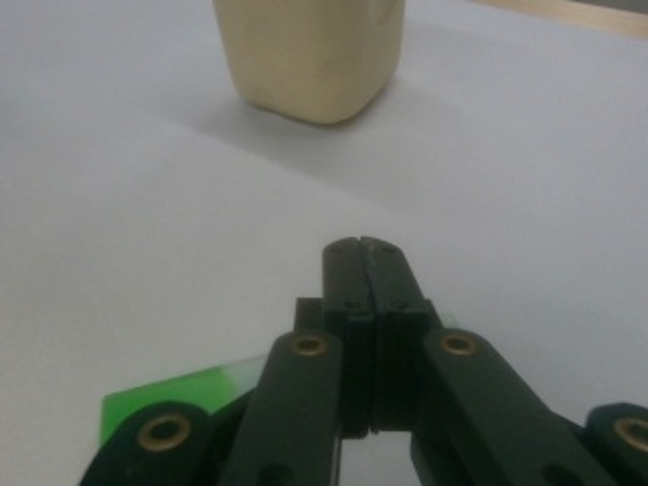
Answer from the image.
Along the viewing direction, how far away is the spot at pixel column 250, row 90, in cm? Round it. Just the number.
25
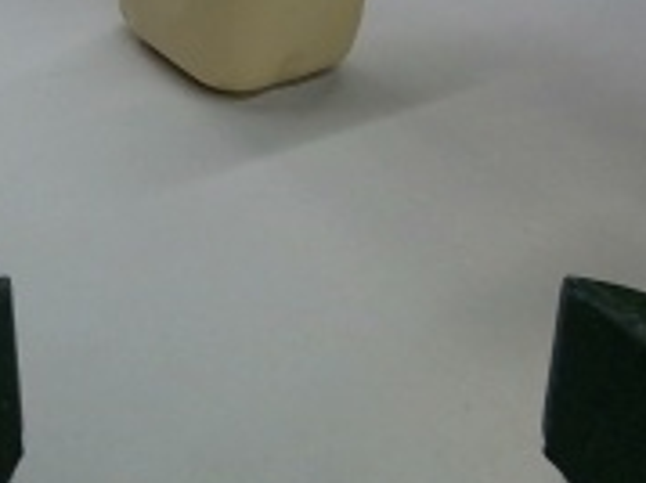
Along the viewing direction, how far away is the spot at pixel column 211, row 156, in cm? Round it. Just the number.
28
